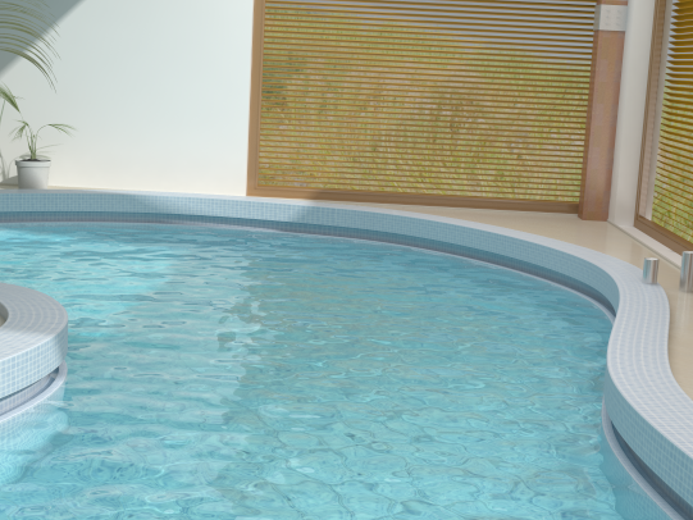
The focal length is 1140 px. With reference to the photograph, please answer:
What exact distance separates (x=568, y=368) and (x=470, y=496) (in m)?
2.57

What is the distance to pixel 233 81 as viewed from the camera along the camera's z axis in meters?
13.4

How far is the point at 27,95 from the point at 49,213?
5.60ft

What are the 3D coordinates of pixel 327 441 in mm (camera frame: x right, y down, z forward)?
(-101, 945, 5932)

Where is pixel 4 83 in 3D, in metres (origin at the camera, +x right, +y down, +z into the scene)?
(-4.02, -2.07, 13.28)

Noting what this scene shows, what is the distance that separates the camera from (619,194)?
1296 centimetres

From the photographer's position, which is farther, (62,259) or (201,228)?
(201,228)

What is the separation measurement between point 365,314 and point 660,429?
3.86 metres

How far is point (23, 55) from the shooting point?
5373 millimetres

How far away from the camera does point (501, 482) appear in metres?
5.48

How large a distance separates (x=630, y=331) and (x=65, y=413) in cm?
358

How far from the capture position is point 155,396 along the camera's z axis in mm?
6534

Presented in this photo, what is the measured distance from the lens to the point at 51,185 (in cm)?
1369

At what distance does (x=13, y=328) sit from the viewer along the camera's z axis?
21.5 ft

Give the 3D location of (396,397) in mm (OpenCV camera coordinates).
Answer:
(296, 819, 6768)

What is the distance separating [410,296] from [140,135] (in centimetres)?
522

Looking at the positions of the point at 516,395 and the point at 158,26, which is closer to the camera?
the point at 516,395

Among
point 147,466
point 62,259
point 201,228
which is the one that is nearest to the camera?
point 147,466

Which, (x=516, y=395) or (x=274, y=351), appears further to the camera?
(x=274, y=351)

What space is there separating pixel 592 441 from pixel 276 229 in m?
7.23

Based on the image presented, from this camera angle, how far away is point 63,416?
6081mm

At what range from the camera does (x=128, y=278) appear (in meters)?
9.83

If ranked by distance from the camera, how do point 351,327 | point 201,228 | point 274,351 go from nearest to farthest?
1. point 274,351
2. point 351,327
3. point 201,228
